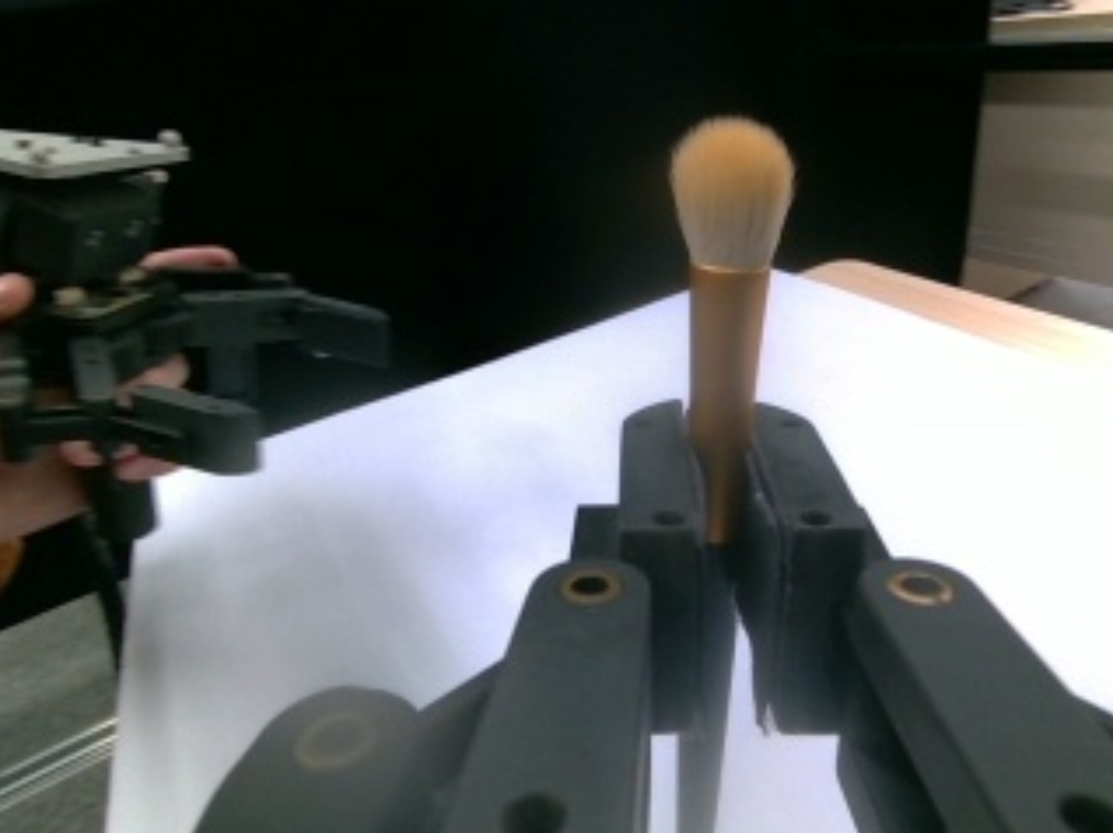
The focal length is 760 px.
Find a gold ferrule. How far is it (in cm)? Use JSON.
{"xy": [726, 292], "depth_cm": 8.3}
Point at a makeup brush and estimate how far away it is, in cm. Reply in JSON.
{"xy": [733, 162], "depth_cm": 7.5}
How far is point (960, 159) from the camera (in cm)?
128.1
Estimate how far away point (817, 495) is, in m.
0.08
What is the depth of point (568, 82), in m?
1.04
